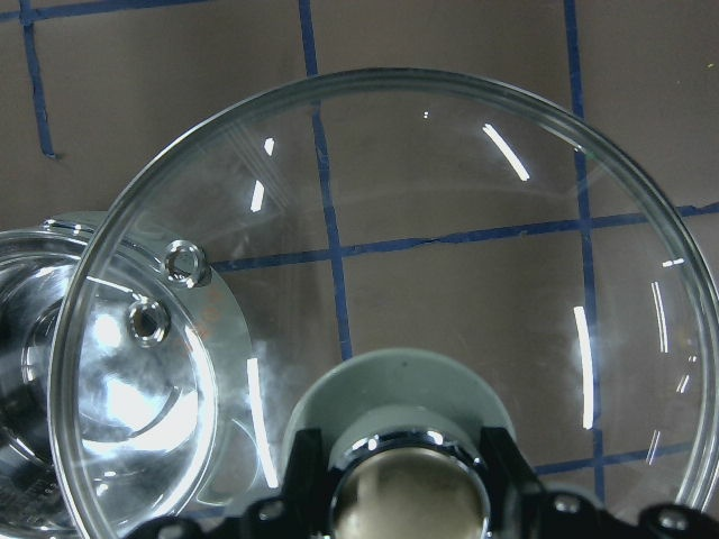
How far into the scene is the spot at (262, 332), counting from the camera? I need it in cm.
The camera is 46.1 centimeters from the spot at (262, 332).
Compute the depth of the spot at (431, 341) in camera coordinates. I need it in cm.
Approximately 48.9 centimeters.
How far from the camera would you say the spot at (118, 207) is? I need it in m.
That's 0.188 meters.
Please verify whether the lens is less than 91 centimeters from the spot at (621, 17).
yes
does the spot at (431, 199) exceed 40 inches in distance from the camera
no
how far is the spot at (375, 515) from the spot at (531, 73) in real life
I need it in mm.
Looks like 440 millimeters.
